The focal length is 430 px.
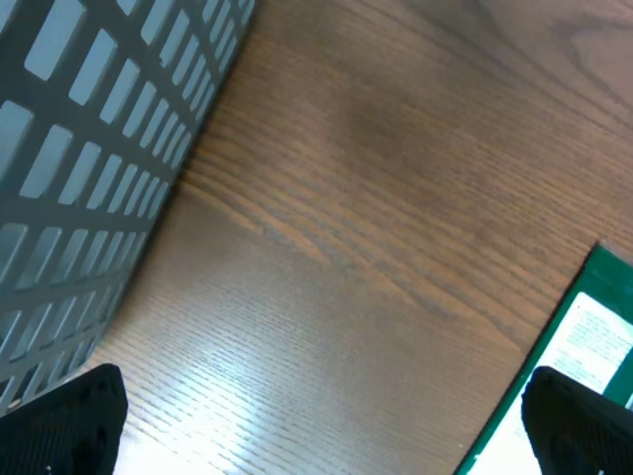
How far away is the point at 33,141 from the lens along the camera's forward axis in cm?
13.7

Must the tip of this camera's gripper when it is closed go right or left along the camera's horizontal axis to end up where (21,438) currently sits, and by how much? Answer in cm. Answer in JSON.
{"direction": "left", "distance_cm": 4.5}

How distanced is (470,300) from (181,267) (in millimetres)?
227

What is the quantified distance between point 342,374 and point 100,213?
21.0 centimetres

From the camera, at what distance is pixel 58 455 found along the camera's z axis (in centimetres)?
7.5

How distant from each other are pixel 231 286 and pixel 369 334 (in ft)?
0.373

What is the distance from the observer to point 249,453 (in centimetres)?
32.7

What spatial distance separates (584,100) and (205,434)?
1.314ft

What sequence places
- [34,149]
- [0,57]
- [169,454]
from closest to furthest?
1. [0,57]
2. [34,149]
3. [169,454]

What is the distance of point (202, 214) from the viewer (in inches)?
13.30

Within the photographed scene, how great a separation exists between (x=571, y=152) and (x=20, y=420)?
15.06 inches

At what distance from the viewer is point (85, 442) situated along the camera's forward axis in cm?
8.2

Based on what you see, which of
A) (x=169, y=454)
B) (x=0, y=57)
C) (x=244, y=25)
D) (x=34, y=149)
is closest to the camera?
(x=0, y=57)

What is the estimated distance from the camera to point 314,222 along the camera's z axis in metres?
0.337

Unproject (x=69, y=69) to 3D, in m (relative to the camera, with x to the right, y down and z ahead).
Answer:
(-0.080, -0.054, 0.138)

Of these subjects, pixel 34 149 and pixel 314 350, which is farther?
pixel 314 350

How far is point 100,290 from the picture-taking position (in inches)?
10.11

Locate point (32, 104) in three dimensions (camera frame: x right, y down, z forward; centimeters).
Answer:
(-8.6, -4.0, 12.9)

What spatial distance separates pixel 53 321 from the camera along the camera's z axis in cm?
21.0

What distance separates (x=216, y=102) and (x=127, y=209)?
144 millimetres

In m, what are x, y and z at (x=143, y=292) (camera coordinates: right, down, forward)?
(-0.135, 0.043, 0.335)

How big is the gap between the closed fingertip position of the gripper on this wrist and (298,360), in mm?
244

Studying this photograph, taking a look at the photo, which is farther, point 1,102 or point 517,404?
point 517,404

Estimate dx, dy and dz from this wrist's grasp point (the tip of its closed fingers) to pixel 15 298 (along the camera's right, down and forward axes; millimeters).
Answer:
(-117, -10, 71)

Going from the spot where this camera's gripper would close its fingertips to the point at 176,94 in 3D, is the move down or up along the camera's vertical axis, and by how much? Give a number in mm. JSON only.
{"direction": "up", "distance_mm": 111}

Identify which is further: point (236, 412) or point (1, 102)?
point (236, 412)

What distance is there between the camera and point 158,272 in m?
0.336
